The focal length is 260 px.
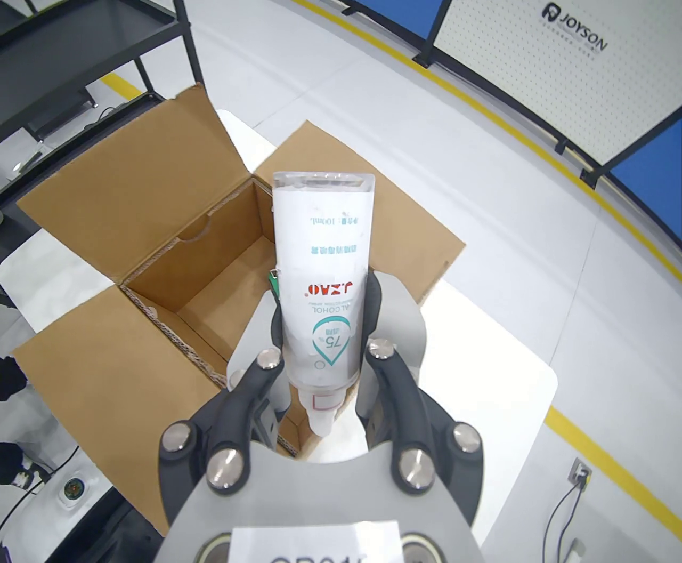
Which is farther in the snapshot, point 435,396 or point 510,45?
point 510,45

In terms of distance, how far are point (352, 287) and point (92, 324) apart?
31.9 centimetres

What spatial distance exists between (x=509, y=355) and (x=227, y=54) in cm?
226.2

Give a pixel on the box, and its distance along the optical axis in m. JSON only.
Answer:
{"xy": [159, 255], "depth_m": 0.321}

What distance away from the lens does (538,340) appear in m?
1.255

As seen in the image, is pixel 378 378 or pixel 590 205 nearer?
pixel 378 378

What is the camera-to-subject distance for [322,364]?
4.44 inches

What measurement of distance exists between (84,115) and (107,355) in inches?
70.33

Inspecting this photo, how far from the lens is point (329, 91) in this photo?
5.378ft

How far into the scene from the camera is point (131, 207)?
0.283 metres

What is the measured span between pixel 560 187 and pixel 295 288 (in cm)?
234.3

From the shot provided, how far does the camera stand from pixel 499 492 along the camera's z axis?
42.6 cm

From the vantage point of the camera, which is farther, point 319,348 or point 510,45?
point 510,45

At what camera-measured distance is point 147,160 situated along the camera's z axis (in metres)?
0.280

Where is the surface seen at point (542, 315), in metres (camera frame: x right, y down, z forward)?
(1.094, 0.176, 1.311)

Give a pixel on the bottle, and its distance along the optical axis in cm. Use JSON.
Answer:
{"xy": [322, 267], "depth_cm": 9.7}

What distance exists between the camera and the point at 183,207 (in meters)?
0.322

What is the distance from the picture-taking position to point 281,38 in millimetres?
1755

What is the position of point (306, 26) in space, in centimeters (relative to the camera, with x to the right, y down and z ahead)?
(-20.9, -198.5, 185.4)
